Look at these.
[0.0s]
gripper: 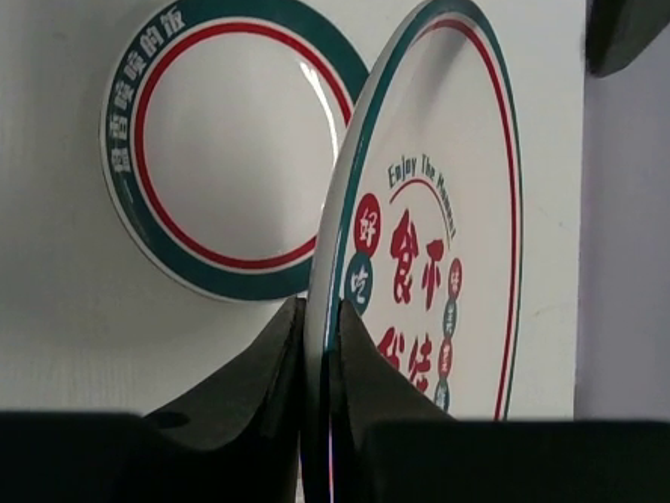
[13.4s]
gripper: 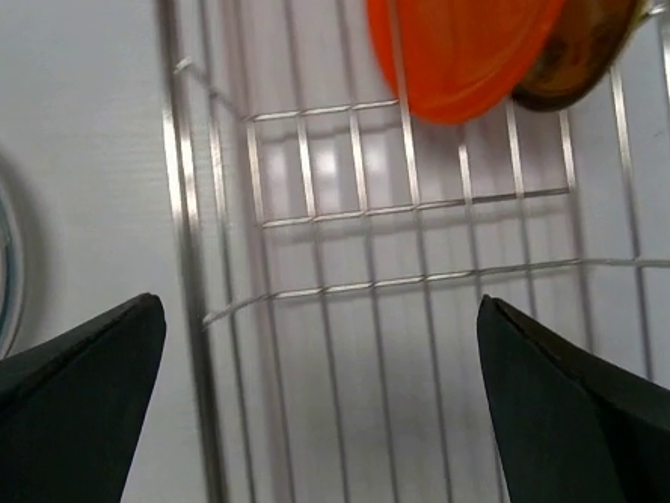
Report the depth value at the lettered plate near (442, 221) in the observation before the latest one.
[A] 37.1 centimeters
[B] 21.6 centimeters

B

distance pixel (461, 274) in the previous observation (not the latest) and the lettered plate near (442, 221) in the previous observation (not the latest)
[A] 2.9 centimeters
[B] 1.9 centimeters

A

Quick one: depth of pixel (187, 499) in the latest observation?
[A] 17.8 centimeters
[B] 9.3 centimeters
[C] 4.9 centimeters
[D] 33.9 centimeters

D

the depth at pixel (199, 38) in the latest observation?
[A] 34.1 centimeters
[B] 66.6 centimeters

A

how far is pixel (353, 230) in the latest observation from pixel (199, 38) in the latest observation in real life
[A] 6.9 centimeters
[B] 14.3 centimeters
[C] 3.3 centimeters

B

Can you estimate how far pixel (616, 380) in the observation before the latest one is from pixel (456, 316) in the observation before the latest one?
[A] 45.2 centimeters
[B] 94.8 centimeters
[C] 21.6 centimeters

A

